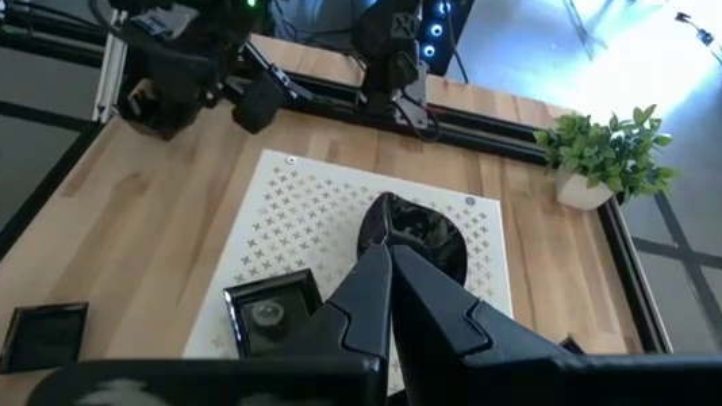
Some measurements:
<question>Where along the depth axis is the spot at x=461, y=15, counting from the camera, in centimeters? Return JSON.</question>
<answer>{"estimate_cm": 213.2}</answer>
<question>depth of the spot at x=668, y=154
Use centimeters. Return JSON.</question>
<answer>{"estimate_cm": 240.3}</answer>
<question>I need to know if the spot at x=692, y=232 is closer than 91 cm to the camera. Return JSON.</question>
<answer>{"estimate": false}</answer>
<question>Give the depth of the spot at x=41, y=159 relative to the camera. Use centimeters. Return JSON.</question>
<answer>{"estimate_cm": 154.4}</answer>
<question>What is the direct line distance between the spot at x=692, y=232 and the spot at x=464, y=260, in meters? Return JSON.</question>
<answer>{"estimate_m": 2.219}</answer>
